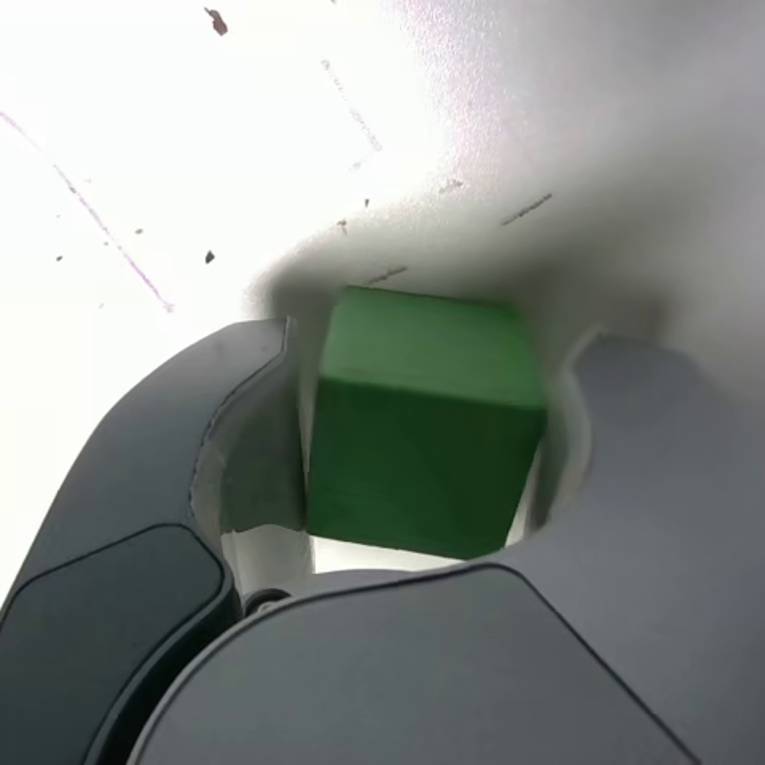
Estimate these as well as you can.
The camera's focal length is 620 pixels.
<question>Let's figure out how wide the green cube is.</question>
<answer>3.8 centimetres</answer>
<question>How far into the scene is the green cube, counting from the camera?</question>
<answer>10.6 centimetres</answer>
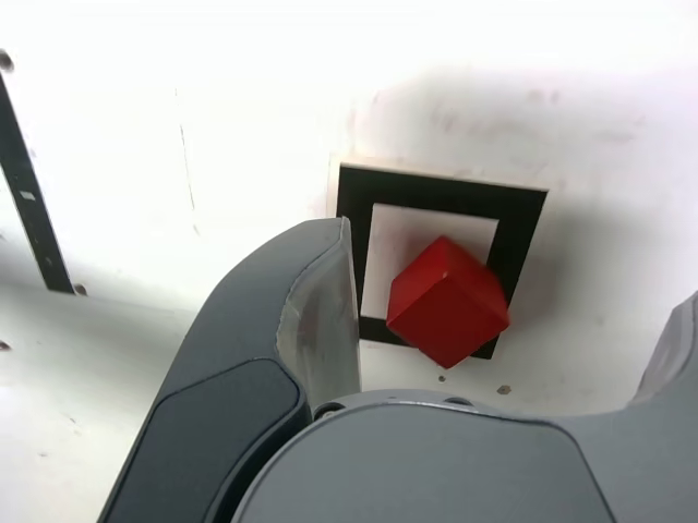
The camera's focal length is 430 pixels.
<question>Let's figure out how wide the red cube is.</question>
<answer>5.4 centimetres</answer>
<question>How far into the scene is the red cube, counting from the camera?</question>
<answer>18.8 centimetres</answer>
